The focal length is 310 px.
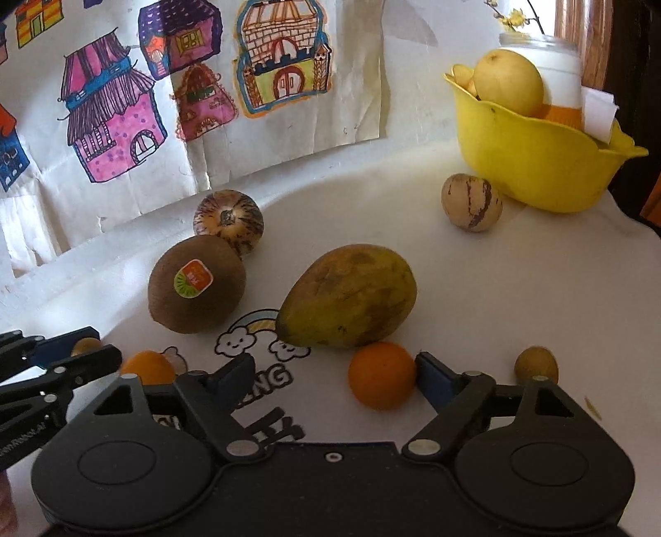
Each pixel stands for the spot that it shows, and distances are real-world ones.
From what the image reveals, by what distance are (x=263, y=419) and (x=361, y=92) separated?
27.6 centimetres

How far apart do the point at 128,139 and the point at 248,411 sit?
20.7cm

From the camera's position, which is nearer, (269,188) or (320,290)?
(320,290)

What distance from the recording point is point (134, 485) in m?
0.038

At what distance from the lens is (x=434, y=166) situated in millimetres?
295

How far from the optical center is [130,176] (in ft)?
0.625

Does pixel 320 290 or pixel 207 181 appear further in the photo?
pixel 207 181

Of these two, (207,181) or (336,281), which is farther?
(207,181)

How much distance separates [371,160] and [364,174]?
2.7 centimetres

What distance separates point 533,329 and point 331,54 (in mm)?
261

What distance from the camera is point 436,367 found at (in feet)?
0.382

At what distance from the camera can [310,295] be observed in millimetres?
145

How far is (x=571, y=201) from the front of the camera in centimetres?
20.7

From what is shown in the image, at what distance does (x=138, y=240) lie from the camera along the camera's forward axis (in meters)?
0.231

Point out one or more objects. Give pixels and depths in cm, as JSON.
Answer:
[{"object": "pale round fruit", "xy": [507, 81], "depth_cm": 15.4}]

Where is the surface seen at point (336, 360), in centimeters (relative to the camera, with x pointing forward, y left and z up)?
(16.9, -0.1, -4.2)

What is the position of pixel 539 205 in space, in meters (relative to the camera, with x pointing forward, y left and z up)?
(0.228, -0.186, 0.071)

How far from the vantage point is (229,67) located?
7.02 inches
